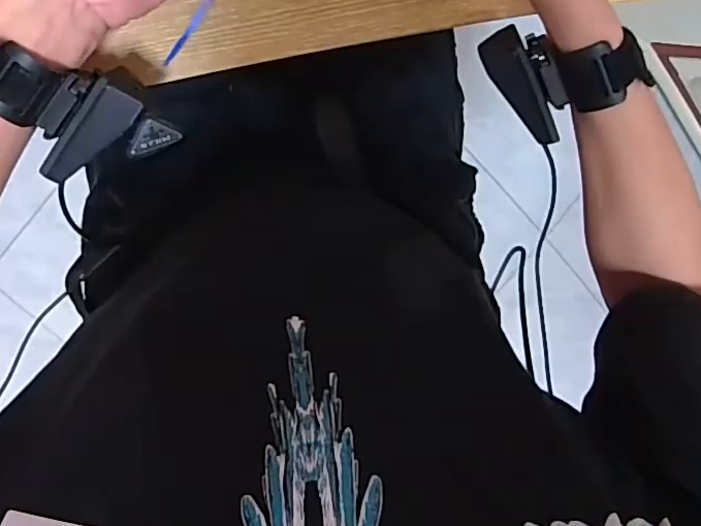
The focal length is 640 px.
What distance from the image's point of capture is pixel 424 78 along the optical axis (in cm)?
52.0

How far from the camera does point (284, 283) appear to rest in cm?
36.8

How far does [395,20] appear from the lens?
367 millimetres

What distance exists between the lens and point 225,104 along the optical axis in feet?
1.644

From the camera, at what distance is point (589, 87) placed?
1.038 ft

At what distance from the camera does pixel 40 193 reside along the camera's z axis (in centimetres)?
98.3

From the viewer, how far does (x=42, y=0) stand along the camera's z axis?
0.817 ft
